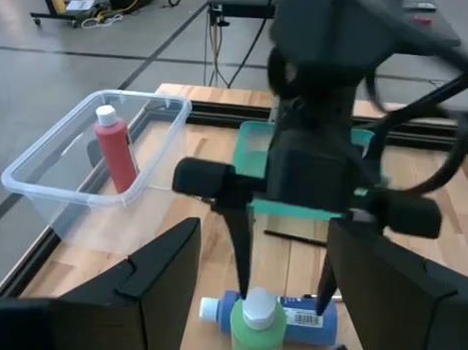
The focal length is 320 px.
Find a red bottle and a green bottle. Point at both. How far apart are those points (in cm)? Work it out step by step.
Red bottle: pixel (111, 130), depth ≈ 48.2 cm
Green bottle: pixel (257, 315), depth ≈ 25.5 cm
Gap in the image plane ≈ 27.1 cm
Depth gap = 48.2 - 25.5 = 22.7 cm
Distance = √(gap in the image plane² + depth gap²) = √(27.1² + 22.7²) = 35.4 cm
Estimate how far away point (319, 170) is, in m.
0.17
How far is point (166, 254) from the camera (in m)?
0.08
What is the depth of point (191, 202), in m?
0.57
